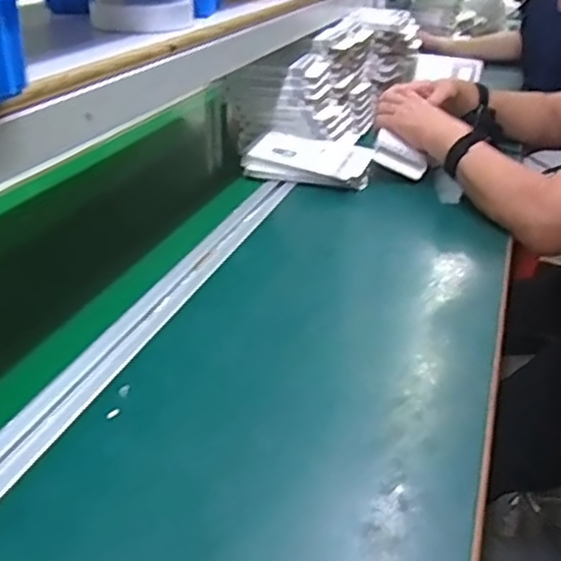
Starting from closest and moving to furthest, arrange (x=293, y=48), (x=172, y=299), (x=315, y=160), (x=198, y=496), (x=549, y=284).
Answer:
(x=198, y=496)
(x=172, y=299)
(x=315, y=160)
(x=293, y=48)
(x=549, y=284)

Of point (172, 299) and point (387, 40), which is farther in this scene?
point (387, 40)

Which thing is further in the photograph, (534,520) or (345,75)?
(534,520)

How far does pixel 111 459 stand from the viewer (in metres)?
0.46

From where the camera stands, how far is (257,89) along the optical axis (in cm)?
102.1

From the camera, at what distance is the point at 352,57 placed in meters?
1.10

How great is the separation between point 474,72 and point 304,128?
1.714 feet

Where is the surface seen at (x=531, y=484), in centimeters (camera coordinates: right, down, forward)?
(49.7, 40.5, 130.1)

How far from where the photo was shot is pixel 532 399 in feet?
4.25

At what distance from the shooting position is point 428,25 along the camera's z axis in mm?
1963

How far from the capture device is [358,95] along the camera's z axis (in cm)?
114.3

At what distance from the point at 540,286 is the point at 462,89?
0.40 meters

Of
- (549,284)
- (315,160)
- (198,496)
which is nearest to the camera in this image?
(198,496)

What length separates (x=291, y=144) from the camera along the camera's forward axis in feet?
3.24

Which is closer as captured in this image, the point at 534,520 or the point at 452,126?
the point at 452,126

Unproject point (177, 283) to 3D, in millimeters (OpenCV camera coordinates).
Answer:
(-108, 3, 692)

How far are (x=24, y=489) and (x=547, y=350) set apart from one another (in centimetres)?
106.1

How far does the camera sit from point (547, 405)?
128.4cm

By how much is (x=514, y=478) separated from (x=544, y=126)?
683 millimetres

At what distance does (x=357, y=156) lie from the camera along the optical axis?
0.97 metres

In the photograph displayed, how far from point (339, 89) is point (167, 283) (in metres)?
0.53

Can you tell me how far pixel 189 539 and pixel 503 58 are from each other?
5.491ft

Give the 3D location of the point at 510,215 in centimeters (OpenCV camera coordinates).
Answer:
(28.9, -8.2, 82.3)
